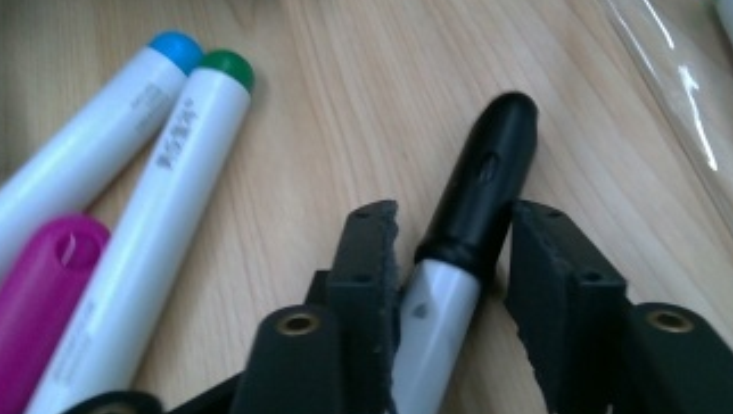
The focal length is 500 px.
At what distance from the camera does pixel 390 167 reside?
0.12 metres

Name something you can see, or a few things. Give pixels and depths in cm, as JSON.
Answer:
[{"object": "blue marker", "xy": [76, 148], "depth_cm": 11.6}, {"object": "green marker", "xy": [144, 217], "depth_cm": 10.7}, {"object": "black-capped marker", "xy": [481, 178], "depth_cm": 9.2}]

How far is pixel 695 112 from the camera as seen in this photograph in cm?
12.2

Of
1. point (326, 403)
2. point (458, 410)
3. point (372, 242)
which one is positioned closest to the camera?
point (326, 403)

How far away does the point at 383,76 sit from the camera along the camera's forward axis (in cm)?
13.5

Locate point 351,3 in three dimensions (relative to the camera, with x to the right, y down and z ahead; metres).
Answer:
(-0.004, -0.060, 0.147)

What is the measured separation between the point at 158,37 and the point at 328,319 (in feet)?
0.32

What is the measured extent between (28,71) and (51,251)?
0.07 metres

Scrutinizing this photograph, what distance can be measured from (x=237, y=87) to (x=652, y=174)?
0.340 ft

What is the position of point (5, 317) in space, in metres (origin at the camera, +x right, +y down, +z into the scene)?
(-0.068, 0.021, 0.099)

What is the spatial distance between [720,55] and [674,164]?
4.0 centimetres

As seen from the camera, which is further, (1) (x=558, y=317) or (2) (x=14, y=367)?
(2) (x=14, y=367)

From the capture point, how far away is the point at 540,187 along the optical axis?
11.8 centimetres

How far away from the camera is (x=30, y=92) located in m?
0.14

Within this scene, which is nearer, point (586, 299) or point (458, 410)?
point (586, 299)

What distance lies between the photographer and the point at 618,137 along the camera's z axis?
0.399 ft

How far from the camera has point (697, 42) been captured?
131mm

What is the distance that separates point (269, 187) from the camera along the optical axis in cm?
12.4
